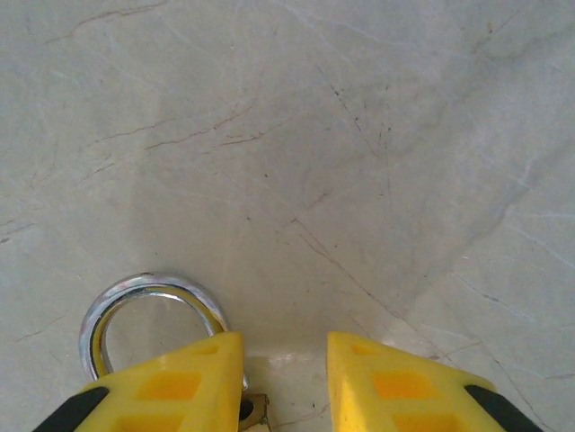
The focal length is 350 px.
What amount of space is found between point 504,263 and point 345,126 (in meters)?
0.058

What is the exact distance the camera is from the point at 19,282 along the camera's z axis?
96mm

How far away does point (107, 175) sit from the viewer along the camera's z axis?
0.091m

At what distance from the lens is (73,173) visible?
0.090 m

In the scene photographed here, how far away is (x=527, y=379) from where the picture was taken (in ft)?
0.342

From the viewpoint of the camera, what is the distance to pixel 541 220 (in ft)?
0.311

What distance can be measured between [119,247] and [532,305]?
11.6 cm

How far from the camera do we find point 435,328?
100mm

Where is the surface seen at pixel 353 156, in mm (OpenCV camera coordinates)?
(18, -16, 91)

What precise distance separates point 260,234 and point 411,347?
55 millimetres

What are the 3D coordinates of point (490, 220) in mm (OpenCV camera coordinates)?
(56, 1, 94)

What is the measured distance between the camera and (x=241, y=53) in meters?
0.085

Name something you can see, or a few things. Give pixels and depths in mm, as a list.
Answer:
- silver shackle [148, 310]: 98 mm

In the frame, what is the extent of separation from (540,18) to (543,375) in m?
0.098

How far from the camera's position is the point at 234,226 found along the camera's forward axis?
3.69 inches
